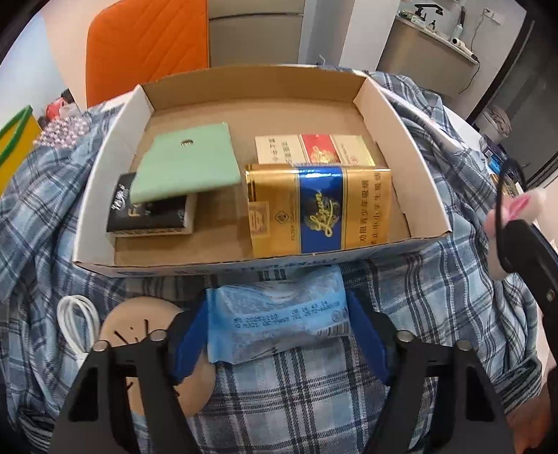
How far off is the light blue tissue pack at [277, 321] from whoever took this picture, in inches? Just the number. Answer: 3.9
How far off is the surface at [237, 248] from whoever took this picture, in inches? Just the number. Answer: 5.6
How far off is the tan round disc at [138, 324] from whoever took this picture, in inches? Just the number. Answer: 3.9
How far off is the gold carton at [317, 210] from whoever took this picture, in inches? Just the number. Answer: 4.7
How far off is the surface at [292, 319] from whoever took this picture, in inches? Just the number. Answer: 3.9
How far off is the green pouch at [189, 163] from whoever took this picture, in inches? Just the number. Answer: 5.3
